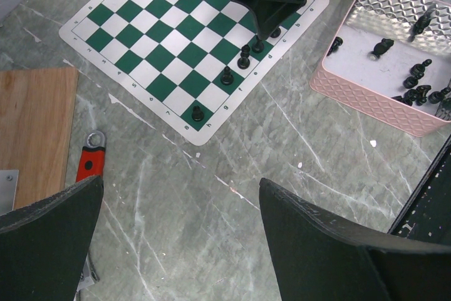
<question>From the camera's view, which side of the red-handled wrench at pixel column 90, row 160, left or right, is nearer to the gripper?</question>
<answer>right</answer>
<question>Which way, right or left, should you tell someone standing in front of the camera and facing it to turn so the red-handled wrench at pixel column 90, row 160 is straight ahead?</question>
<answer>right</answer>
